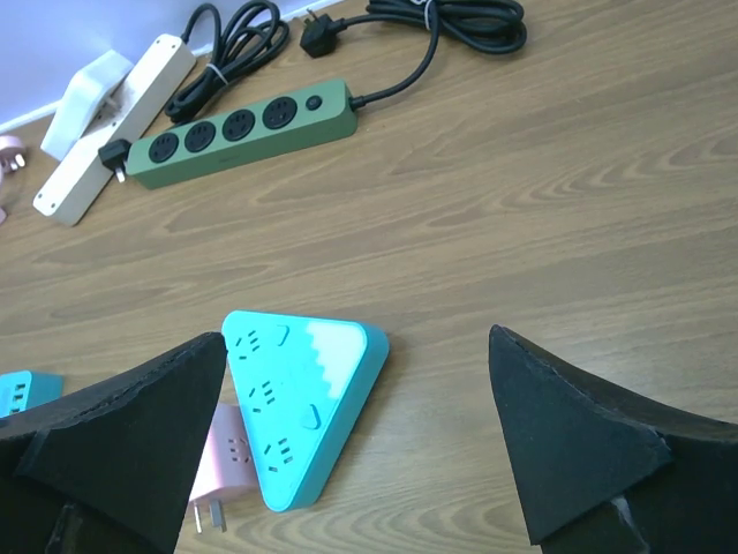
- Estimate the distance from the camera to the spot at pixel column 552, row 204. In mm, please. Roughly is fine. Don't use digits.
- three hundred thirty-six millimetres
- farther from camera: the spot at pixel column 361, row 483 or the spot at pixel column 489, row 169?
- the spot at pixel column 489, row 169
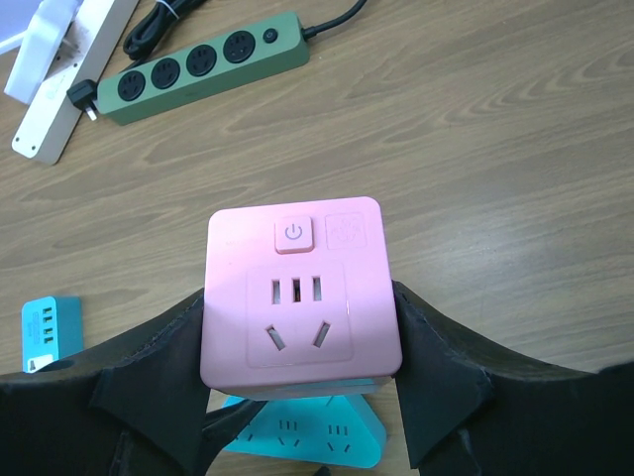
- Estimate the distance from the camera to the spot at pixel column 481, row 59. In mm, please. Roughly is fine. Don't use digits.
- three hundred sixty-two millimetres
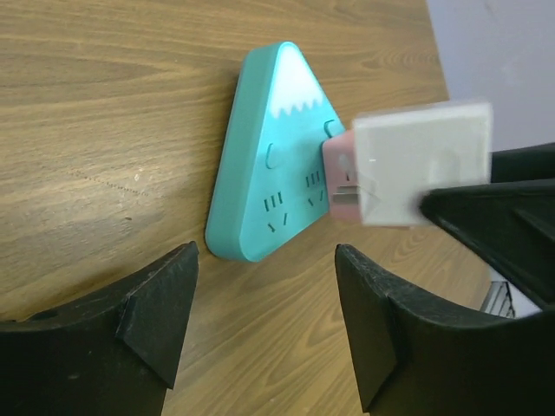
- Estimate the distance from the camera to the spot at pixel column 198, row 390. In mm, please. Roughly is fine. Don't use digits.
- one hundred eighty-nine millimetres
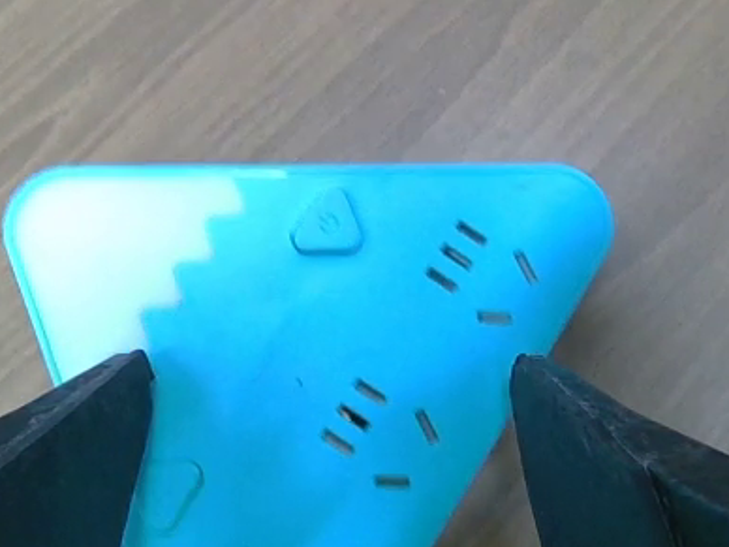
- Estimate the distance from the camera to the spot at pixel column 6, row 527. In mm, please. Roughly is fine. Don't use digits.
- eighty-eight millimetres
